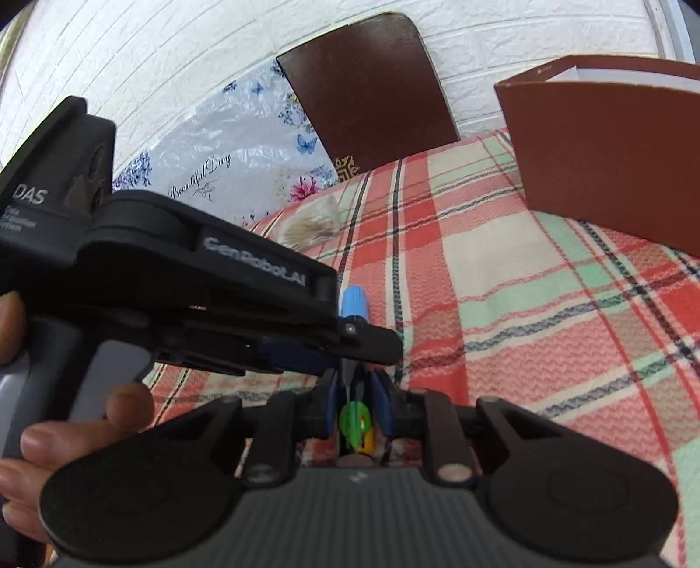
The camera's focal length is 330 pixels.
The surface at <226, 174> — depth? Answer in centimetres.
50.9 centimetres.
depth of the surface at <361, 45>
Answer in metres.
0.362 metres.
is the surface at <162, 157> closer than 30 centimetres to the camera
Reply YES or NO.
NO.
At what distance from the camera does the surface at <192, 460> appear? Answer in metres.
0.056 metres.
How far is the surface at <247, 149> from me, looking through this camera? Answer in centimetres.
47.9 centimetres.
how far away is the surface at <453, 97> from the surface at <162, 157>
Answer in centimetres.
52.4 centimetres.
